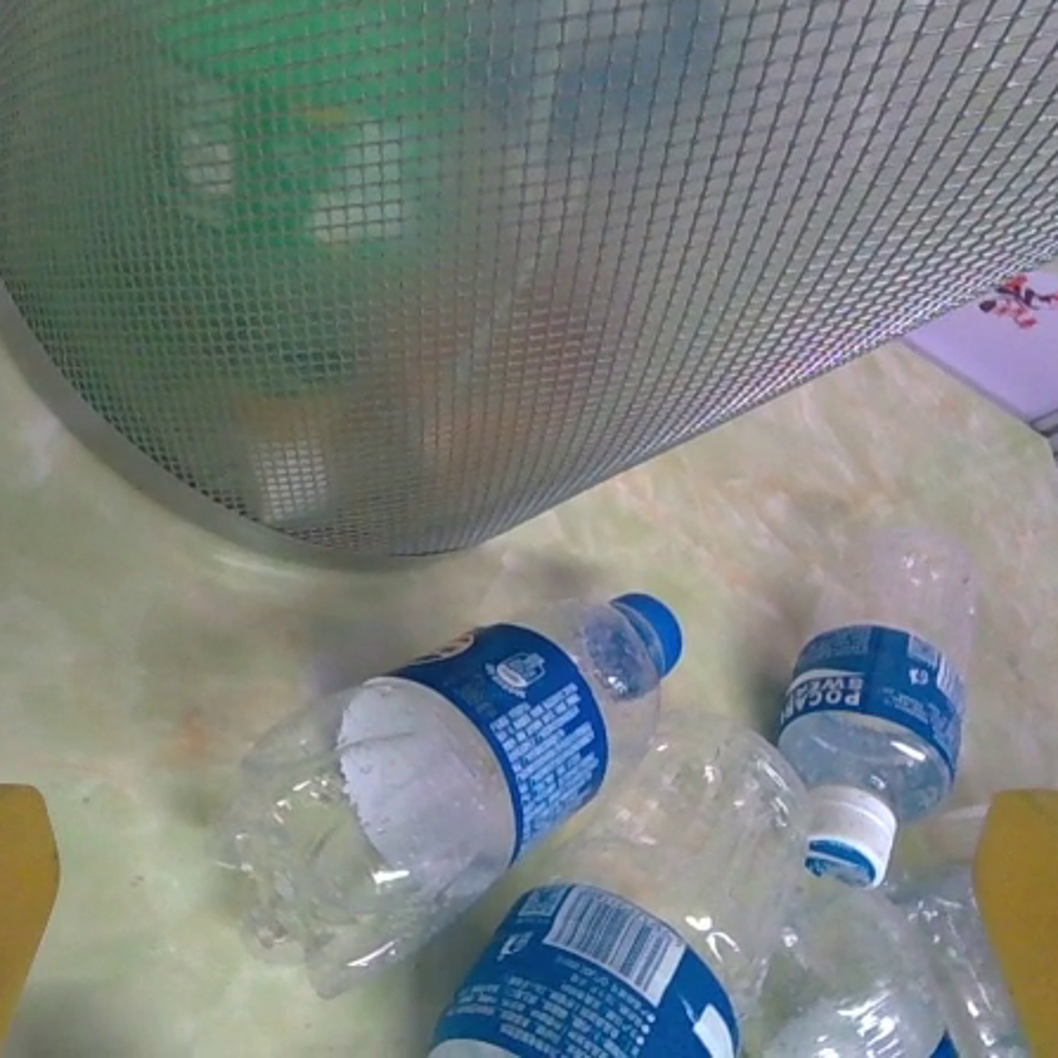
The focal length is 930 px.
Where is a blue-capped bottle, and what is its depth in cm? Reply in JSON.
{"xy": [389, 803], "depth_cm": 19.5}
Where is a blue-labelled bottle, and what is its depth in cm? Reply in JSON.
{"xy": [635, 957], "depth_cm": 21.1}
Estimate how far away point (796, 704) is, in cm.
34.9
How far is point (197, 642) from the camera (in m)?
0.240
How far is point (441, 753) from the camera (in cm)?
20.5
